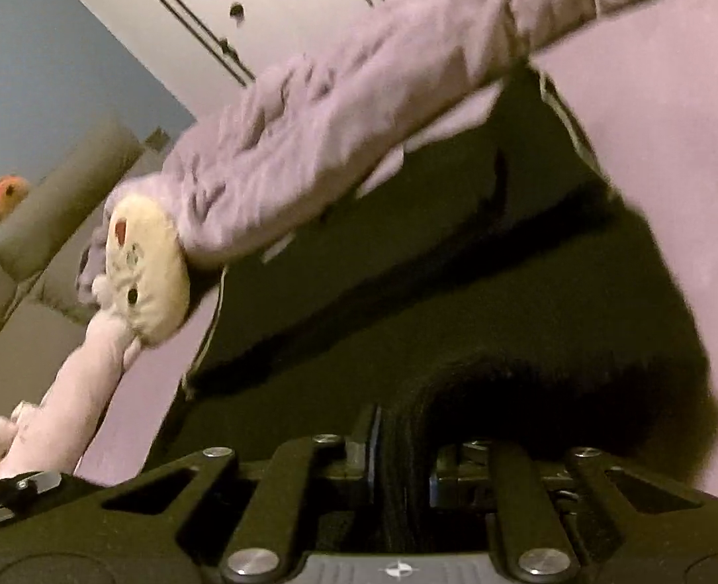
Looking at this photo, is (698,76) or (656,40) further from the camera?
(656,40)

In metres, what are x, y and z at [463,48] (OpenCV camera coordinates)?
(0.135, -0.328, 0.597)

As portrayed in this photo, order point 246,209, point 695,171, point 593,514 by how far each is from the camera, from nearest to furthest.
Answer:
point 593,514 → point 695,171 → point 246,209

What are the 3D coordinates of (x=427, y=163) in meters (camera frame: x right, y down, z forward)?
(0.076, -0.144, 0.540)

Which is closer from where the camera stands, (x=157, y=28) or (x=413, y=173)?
(x=413, y=173)

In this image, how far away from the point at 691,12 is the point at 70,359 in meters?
1.209

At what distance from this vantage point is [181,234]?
2.778 ft

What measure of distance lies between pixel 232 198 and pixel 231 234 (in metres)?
0.070

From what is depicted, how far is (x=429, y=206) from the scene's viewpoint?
46.7 cm

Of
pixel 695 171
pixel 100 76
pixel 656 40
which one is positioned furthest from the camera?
pixel 100 76

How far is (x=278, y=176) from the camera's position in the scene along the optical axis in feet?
2.440

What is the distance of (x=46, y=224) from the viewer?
4.855ft

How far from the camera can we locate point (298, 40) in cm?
215.3

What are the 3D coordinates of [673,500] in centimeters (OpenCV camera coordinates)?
(5.2, 3.5, 6.5)

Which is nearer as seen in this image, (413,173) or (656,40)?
(656,40)

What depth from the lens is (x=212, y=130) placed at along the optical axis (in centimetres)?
125.1

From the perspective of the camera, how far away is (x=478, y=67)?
1.988 feet

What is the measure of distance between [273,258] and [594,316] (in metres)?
0.479

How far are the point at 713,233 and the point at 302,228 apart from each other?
1.782 ft

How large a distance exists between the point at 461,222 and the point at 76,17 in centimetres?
279.9

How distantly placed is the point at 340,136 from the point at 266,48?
6.122 feet

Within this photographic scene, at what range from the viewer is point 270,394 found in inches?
17.47

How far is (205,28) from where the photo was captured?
7.122ft
